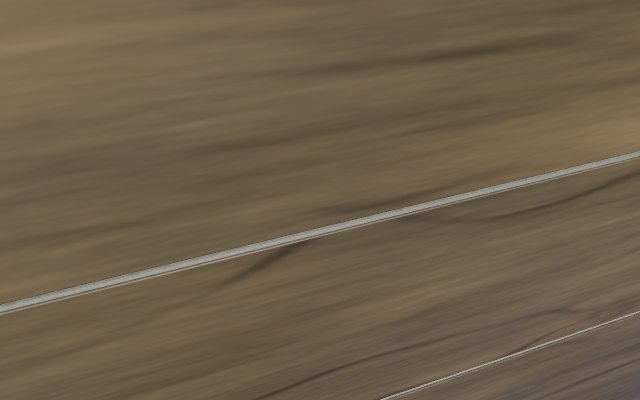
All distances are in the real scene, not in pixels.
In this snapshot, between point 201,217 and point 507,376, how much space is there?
24.3cm

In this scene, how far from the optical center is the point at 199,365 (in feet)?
0.583

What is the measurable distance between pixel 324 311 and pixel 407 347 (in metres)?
0.065

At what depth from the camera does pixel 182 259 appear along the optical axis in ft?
0.491

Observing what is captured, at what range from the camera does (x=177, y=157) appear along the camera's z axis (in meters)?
0.131

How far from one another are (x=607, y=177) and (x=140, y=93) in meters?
0.225

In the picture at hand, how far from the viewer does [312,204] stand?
0.507 ft

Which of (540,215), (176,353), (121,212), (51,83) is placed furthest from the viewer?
(540,215)

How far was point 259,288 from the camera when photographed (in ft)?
0.547

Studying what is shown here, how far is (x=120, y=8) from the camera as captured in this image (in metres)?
0.107

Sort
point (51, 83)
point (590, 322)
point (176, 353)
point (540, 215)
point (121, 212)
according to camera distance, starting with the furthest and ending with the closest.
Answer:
point (590, 322)
point (540, 215)
point (176, 353)
point (121, 212)
point (51, 83)

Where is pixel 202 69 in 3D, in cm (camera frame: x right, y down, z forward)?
(-3.8, -4.2, 12.0)

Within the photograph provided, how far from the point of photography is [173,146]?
0.423 feet

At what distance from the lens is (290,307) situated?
6.96 inches

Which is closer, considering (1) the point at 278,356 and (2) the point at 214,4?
(2) the point at 214,4

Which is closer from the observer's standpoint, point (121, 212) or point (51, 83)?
point (51, 83)

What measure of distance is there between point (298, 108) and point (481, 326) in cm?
17.8

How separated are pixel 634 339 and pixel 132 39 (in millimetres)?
382

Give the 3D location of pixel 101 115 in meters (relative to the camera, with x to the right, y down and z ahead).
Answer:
(-0.070, -0.027, 0.119)

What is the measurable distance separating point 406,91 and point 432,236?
74mm

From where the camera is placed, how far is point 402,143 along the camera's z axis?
153 millimetres

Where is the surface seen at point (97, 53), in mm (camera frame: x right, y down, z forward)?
(-67, -44, 111)
